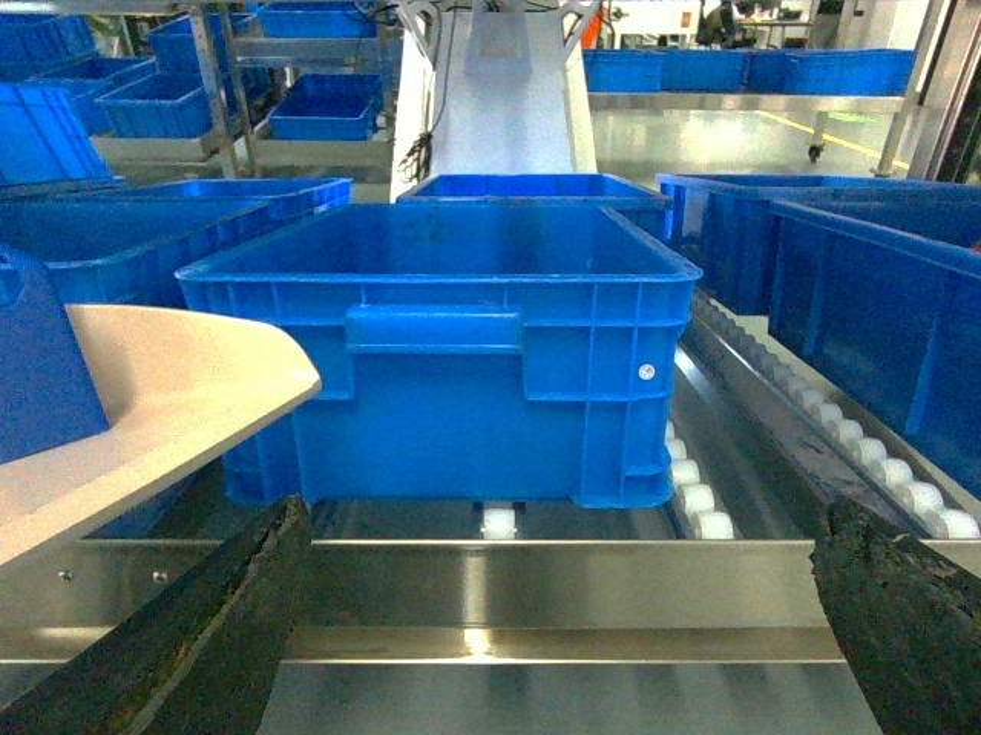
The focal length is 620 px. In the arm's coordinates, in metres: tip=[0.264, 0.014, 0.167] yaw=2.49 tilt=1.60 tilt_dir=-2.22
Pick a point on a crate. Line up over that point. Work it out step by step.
Crate: at (445, 359)
Spot straight below the gripper: (541, 718)
Offset right in the image ≈ -0.046 m
Offset up in the image ≈ 0.262 m
Image right, in the arm's axes = (cos(yaw), sin(yaw)) = (cos(2.49), sin(2.49)) = (-0.795, 0.606)
Image up, in the arm's axes = (-sin(yaw), cos(yaw)) = (-0.606, -0.795)
Move = offset right · image right + offset up · image up = -0.046 · (-0.795, 0.606) + 0.262 · (-0.606, -0.795) = (-0.122, -0.236) m
Goal = tip + move = (0.264, 0.014) + (-0.122, -0.236) = (0.142, -0.222) m
Distance to move = √((-0.122)² + (-0.236)²) = 0.266 m
Already lined up (within 0.02 m)? 0.266 ≥ 0.02, so no
